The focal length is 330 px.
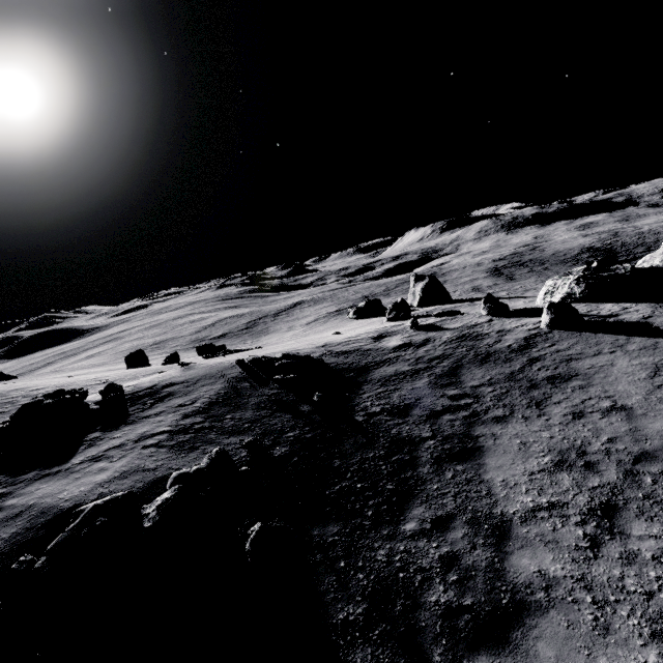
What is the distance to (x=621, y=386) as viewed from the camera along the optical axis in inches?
420

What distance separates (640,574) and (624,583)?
14.6 inches

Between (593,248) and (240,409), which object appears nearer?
(240,409)

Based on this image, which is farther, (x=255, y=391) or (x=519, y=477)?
(x=255, y=391)

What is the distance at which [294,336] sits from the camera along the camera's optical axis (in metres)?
48.6

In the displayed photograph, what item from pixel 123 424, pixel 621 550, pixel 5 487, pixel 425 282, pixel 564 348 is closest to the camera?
pixel 621 550

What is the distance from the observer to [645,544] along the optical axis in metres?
6.02

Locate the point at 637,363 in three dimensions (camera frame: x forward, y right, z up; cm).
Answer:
(1182, 1092, -113)

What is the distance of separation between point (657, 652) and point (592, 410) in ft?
21.1

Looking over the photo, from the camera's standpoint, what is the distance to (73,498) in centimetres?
848

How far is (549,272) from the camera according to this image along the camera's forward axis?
53781 mm

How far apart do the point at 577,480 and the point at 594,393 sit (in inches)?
171

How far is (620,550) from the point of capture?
6012 mm

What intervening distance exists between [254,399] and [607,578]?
11032mm

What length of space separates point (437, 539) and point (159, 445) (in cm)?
851

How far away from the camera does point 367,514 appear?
7.58 m

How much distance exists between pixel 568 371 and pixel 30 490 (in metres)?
17.7

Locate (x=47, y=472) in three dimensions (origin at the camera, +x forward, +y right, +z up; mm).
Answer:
(10102, -8665, -4309)

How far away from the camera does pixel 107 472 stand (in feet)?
30.8

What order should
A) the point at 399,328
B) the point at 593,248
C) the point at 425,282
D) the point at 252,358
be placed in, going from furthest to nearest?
1. the point at 593,248
2. the point at 425,282
3. the point at 399,328
4. the point at 252,358

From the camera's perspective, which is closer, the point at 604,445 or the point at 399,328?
the point at 604,445

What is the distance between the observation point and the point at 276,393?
13758 mm

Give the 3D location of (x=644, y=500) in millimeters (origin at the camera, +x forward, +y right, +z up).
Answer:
(6816, 6444, -3483)
